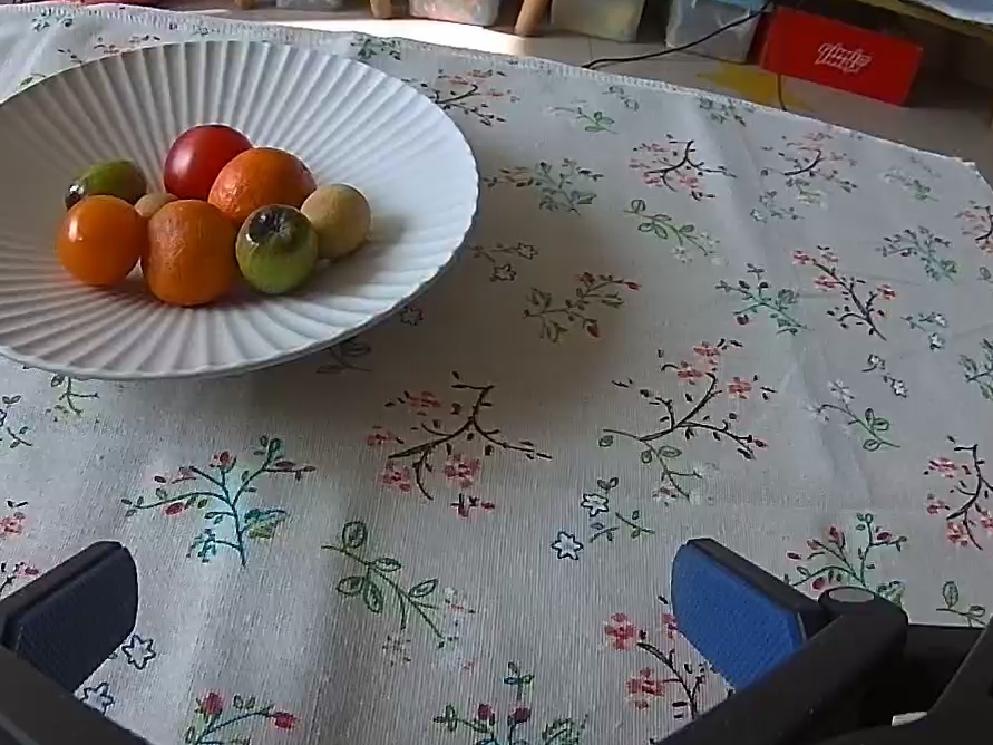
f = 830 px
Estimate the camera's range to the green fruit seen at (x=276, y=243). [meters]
0.259
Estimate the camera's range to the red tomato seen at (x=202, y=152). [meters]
0.311
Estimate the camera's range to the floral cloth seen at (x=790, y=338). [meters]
0.310
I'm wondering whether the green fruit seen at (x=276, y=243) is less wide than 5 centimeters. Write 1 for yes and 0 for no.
1
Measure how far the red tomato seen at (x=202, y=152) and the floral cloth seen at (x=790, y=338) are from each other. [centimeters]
24.5
